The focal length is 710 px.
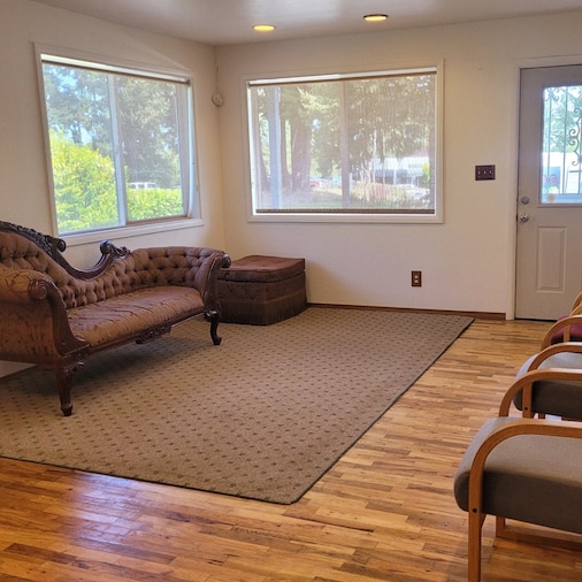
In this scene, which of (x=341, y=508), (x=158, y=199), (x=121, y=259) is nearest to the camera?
(x=341, y=508)

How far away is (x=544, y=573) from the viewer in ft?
7.14

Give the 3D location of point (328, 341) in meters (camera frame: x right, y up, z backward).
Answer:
(0.28, -0.37, -5.20)

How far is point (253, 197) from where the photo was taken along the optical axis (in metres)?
6.61

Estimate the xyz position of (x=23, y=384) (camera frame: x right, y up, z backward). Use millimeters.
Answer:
(-1635, -574, -4405)

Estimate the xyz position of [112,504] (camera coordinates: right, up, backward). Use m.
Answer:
(-0.70, -0.83, -2.79)

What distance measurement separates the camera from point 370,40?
582 cm

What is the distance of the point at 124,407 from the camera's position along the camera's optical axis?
389 cm

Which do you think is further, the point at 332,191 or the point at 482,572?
the point at 332,191

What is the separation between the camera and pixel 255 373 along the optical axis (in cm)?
444

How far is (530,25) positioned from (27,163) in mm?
3744

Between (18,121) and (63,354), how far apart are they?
1661mm

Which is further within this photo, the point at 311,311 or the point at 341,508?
the point at 311,311

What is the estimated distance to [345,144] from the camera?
6152 millimetres

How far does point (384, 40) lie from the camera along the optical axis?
5.78 m

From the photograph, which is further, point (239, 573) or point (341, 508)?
point (341, 508)

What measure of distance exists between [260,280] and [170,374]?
145 centimetres

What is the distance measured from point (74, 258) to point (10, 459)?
1.94 meters

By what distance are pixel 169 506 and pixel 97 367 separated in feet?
7.17

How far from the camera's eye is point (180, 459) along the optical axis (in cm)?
316

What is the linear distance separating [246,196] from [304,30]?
1.59 metres

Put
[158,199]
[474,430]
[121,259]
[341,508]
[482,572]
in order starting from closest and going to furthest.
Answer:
[482,572] → [341,508] → [474,430] → [121,259] → [158,199]

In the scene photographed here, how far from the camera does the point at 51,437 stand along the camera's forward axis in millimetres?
3496
